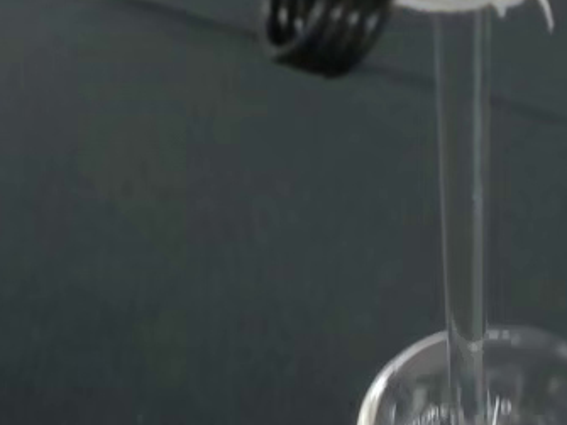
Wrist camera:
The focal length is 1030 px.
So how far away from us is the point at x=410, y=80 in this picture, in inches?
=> 19.4 in
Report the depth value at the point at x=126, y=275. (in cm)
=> 39.6 cm
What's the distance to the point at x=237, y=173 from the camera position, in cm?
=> 44.1 cm
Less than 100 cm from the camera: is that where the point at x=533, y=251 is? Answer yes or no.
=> Yes
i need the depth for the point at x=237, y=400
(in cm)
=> 34.8 cm
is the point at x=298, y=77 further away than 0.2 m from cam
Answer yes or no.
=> Yes
